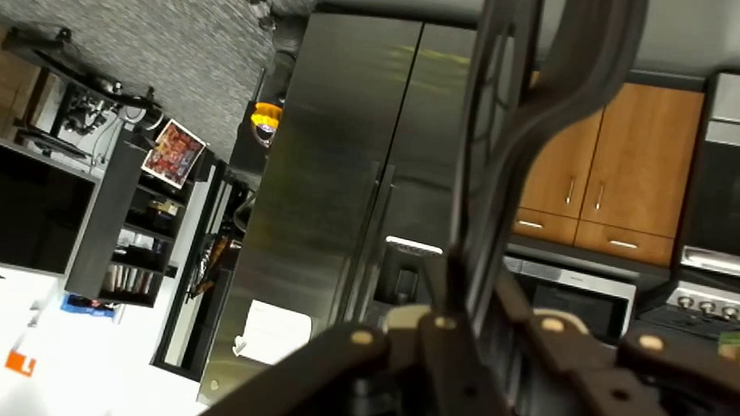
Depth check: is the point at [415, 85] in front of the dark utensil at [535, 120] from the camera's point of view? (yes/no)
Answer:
No
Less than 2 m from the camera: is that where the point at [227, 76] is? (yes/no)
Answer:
No
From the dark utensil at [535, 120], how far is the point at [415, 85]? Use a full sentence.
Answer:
The real-world distance between the dark utensil at [535, 120] and the point at [415, 85] is approximately 2.2 m.
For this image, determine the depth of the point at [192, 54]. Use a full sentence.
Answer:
The estimated depth of the point at [192, 54] from the camera is 3.3 m.
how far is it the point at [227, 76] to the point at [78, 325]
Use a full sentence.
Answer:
Between the point at [227, 76] and the point at [78, 325], the distance is 2.2 m.
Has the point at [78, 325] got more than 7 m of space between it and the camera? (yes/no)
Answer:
No
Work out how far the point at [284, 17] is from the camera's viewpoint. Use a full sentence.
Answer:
The point at [284, 17] lies at roughly 2.7 m from the camera.
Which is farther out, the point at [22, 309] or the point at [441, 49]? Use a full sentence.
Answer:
Measured from the camera, the farther of the point at [22, 309] and the point at [441, 49] is the point at [22, 309].
